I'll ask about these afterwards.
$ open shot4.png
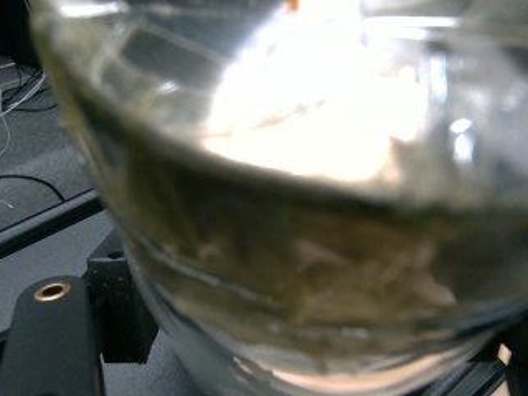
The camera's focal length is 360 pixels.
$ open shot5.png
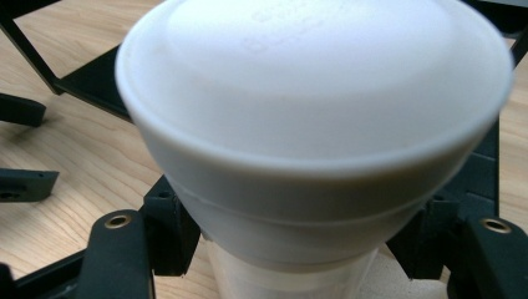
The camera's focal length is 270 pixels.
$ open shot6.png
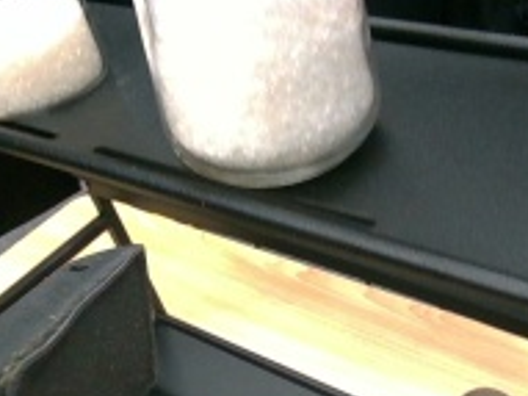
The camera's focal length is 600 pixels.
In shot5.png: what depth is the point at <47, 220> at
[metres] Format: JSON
{"answer_m": 0.16}
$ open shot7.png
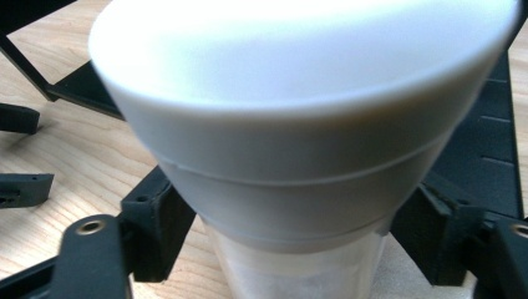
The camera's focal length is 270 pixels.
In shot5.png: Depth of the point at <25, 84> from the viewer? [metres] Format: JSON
{"answer_m": 0.26}
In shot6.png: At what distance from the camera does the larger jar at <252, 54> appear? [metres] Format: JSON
{"answer_m": 0.14}
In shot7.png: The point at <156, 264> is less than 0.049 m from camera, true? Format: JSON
{"answer": false}
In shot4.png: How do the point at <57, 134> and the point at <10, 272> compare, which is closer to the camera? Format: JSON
{"answer": "point at <10, 272>"}
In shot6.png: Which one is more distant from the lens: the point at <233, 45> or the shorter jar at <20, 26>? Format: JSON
{"answer": "shorter jar at <20, 26>"}
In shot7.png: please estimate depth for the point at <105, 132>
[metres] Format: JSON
{"answer_m": 0.20}
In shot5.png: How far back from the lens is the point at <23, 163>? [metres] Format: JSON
{"answer_m": 0.19}
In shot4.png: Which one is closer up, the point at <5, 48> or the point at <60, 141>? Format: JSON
{"answer": "point at <60, 141>"}
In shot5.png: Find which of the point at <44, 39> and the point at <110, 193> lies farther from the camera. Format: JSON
{"answer": "point at <44, 39>"}
